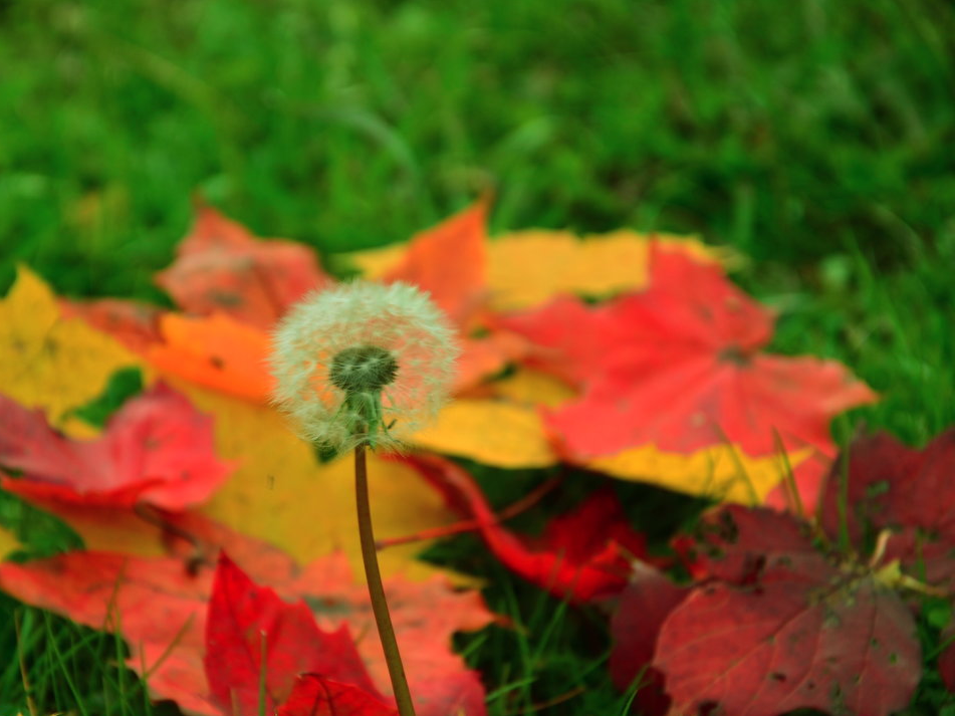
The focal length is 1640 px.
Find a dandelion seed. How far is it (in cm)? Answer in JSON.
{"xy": [363, 364], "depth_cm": 30.4}
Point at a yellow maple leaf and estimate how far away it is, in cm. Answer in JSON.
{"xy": [551, 262], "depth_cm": 51.7}
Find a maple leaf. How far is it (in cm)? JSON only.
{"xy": [684, 371], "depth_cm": 44.7}
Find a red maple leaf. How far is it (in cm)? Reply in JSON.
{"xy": [184, 625], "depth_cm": 37.3}
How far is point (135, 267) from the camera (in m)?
0.549
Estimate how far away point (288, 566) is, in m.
0.394
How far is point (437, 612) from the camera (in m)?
0.382
